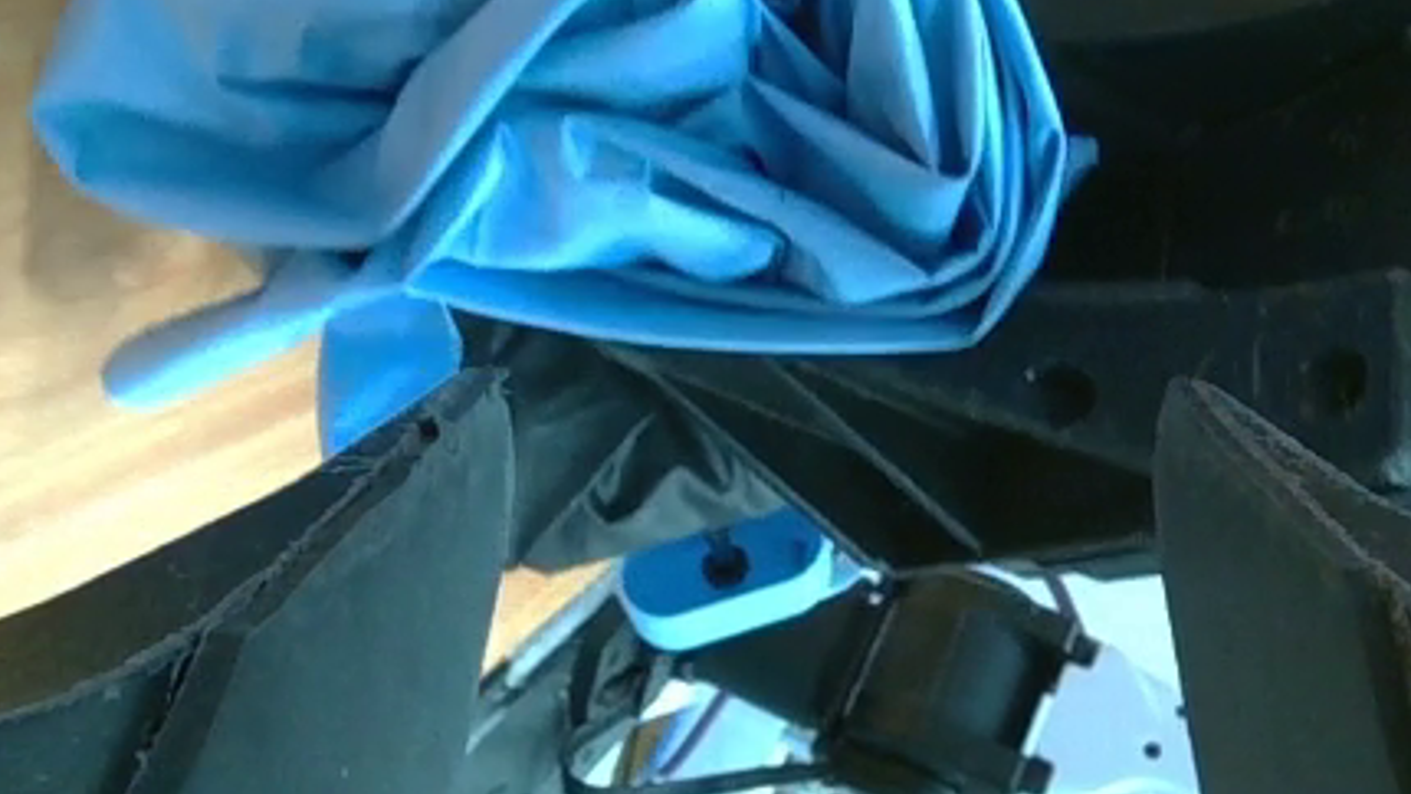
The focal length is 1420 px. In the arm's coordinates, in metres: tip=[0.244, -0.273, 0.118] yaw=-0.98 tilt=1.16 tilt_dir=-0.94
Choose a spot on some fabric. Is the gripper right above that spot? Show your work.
Fabric: pixel (631, 93)
Going straight down, the gripper lands at: (679, 338)
Gap right in the picture ≈ 0.008 m (as if seen from straight overhead; perspective puts the point's pixel left of the landing spot)
Gap up in the picture ≈ 0.027 m
Picture right, in the arm's axes = (cos(yaw), sin(yaw)) = (cos(-0.98), sin(-0.98)) = (0.557, -0.830)
Picture up, in the arm's axes = (-sin(yaw), cos(yaw)) = (0.830, 0.557)
Move = gap right × picture right + gap up × picture up = 0.008 × (0.557, -0.830) + 0.027 × (0.830, 0.557) = (0.027, 0.008) m
Goal = tip + move = (0.244, -0.273) + (0.027, 0.008) = (0.271, -0.265) m
Distance to move = √(0.027² + 0.008²) = 0.028 m
Lined up (within 0.02 m)? 0.028 ≥ 0.02, so no
